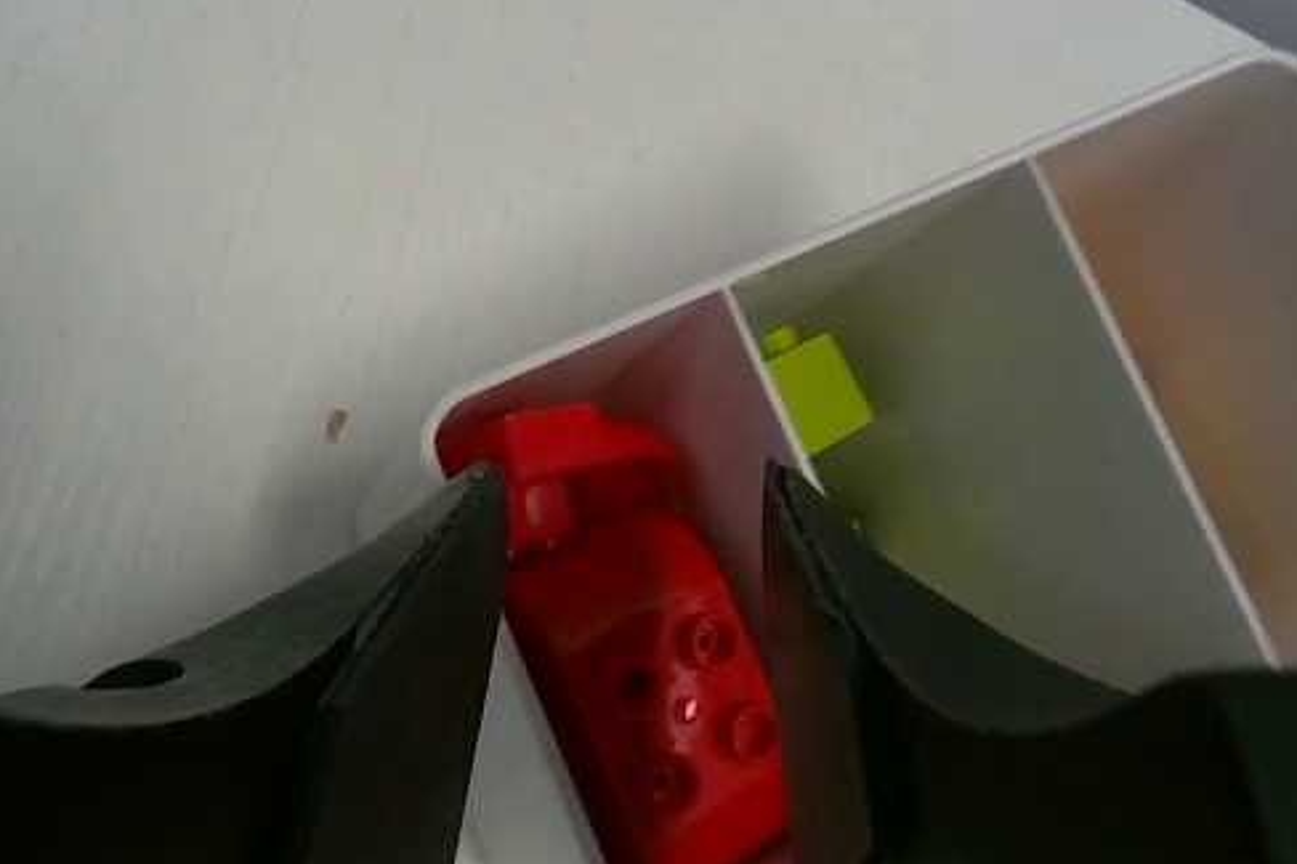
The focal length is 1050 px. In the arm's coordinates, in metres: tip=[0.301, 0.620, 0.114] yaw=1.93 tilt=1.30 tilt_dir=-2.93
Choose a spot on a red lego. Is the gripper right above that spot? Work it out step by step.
Red lego: pixel (631, 636)
Where the gripper would land: (557, 530)
Gap right in the picture: about 0.012 m
Gap up in the picture: about -0.017 m
Picture right, in the arm's axes = (cos(yaw), sin(yaw)) = (cos(1.93), sin(1.93)) = (-0.352, 0.936)
Picture up, in the arm's axes = (-sin(yaw), cos(yaw)) = (-0.936, -0.352)
Move = gap right * picture right + gap up * picture up = 0.012 * (-0.352, 0.936) + (-0.017) * (-0.936, -0.352) = (0.012, 0.017) m
New position = tip + move = (0.301, 0.620) + (0.012, 0.017) = (0.313, 0.637) m
Distance to move = sqrt(0.012^2 + 0.017^2) = 0.021 m
Lined up (within 0.02 m)? 0.021 >= 0.02, so no
